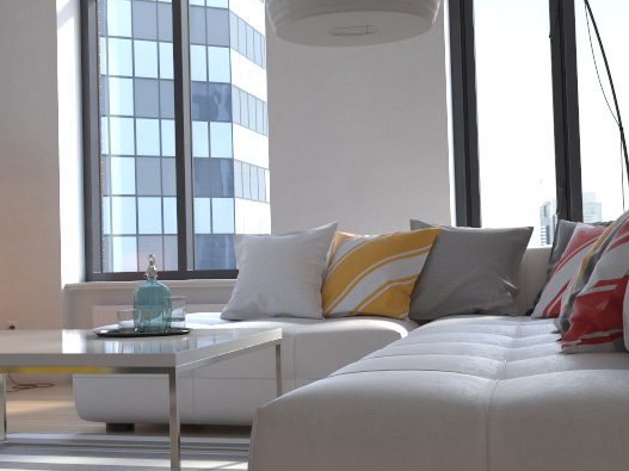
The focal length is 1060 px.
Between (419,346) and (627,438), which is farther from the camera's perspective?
(419,346)

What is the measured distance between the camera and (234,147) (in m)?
6.52

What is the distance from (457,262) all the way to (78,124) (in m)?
2.96

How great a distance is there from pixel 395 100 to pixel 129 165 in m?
1.83

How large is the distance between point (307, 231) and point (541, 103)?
6.48 ft

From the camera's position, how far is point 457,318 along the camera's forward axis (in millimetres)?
4158

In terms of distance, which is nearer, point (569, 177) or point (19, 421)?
point (19, 421)

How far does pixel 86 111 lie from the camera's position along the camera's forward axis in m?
6.60

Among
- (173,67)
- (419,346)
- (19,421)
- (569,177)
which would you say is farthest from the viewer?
(173,67)

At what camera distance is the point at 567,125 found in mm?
6085

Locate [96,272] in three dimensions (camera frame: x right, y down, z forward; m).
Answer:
(-1.38, 0.23, 6.60)

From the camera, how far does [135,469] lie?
3.39 m

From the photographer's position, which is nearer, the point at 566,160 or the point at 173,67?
the point at 566,160

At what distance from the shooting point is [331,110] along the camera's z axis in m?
5.92

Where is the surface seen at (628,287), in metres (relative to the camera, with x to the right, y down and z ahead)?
(0.63, 0.11, 2.22)

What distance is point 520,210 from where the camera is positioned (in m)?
6.15

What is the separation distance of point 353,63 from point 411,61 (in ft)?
1.03

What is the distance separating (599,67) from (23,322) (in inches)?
144

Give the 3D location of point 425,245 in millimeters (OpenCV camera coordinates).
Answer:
(481, 41, 4686)

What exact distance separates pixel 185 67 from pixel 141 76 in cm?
33

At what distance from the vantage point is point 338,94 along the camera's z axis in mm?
5912

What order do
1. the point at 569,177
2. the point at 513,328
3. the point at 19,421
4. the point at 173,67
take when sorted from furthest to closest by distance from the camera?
1. the point at 173,67
2. the point at 569,177
3. the point at 19,421
4. the point at 513,328

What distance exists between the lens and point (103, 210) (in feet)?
21.9
